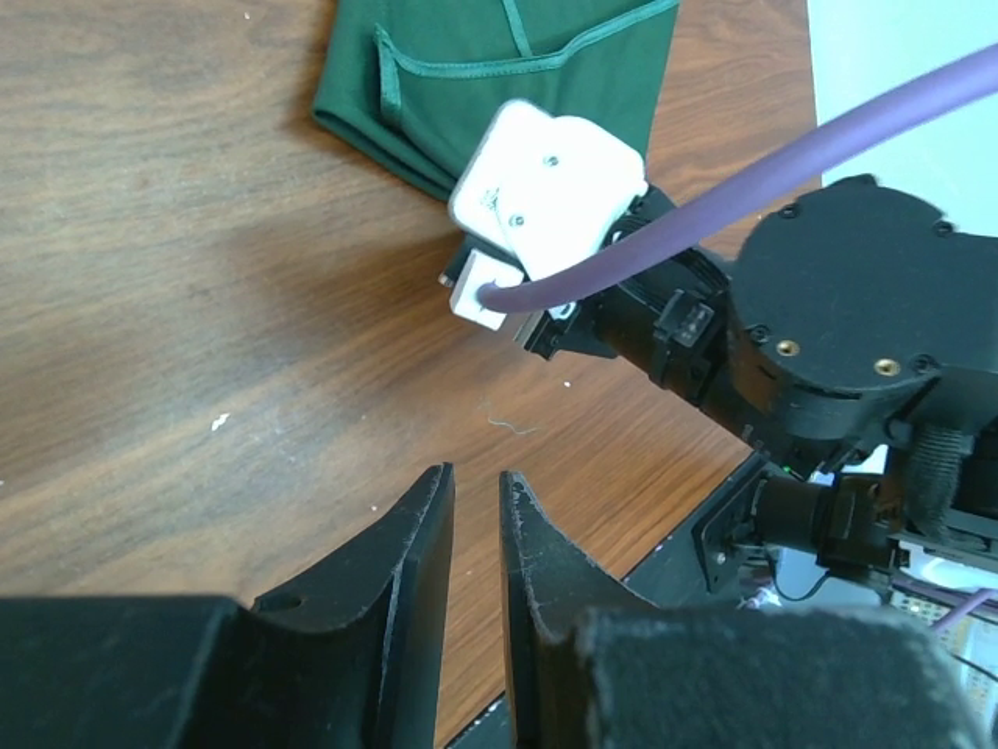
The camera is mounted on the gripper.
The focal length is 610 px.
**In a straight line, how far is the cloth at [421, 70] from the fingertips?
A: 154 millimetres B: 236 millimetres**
B

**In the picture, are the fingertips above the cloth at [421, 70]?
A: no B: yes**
A

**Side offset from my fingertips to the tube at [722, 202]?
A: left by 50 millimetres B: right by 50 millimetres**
B

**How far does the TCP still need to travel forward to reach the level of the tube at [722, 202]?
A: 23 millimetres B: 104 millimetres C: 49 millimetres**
A

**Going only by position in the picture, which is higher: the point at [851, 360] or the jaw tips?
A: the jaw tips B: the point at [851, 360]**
B

